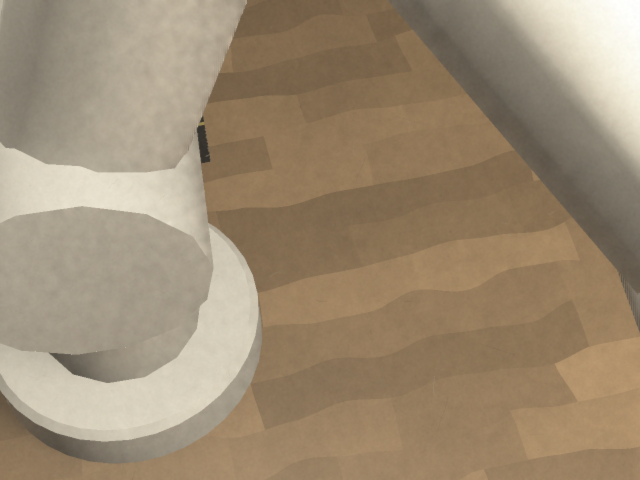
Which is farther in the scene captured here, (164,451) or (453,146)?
(453,146)

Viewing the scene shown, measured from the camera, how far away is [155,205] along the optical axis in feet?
1.412

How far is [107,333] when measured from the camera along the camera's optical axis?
0.489 metres

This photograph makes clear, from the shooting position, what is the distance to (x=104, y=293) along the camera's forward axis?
46.3 cm

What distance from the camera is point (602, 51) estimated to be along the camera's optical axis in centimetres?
25.7

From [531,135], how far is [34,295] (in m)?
0.248

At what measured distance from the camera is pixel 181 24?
0.373 m

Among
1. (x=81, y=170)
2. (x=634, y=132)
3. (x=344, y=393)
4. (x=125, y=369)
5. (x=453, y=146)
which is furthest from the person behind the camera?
(x=453, y=146)

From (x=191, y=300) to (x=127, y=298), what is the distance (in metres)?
0.027

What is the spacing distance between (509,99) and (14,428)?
39.5 cm

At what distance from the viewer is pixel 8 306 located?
0.460m

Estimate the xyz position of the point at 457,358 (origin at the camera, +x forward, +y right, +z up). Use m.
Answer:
(0.604, 0.073, -0.063)

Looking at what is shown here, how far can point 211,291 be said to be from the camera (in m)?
0.590

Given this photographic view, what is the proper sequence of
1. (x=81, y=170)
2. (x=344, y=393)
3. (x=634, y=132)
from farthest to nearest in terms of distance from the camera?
1. (x=344, y=393)
2. (x=81, y=170)
3. (x=634, y=132)

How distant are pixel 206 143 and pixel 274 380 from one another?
15.3 centimetres

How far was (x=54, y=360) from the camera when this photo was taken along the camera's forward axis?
570 mm

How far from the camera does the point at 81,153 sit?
418 millimetres

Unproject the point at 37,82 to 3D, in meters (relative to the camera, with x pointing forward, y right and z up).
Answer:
(0.399, -0.099, 0.055)

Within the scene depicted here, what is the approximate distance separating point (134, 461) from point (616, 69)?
1.255ft

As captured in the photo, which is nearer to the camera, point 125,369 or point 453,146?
point 125,369

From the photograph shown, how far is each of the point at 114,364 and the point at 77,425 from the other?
0.035 meters

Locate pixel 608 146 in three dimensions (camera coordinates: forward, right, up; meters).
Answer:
(0.264, 0.067, 0.022)

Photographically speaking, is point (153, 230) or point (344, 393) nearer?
point (153, 230)
